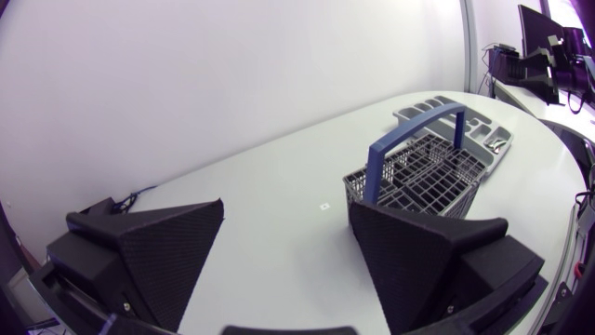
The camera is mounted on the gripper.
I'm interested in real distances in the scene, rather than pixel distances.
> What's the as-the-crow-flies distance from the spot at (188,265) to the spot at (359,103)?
Approximately 85.5 centimeters.
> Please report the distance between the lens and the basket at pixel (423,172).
Approximately 27.3 centimeters.
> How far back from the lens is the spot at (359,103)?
Approximately 81.8 centimeters.
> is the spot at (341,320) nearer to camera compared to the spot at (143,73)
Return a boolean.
True
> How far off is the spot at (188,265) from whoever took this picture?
Approximately 6.6 centimeters.
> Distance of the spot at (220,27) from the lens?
Approximately 52.9 centimeters.
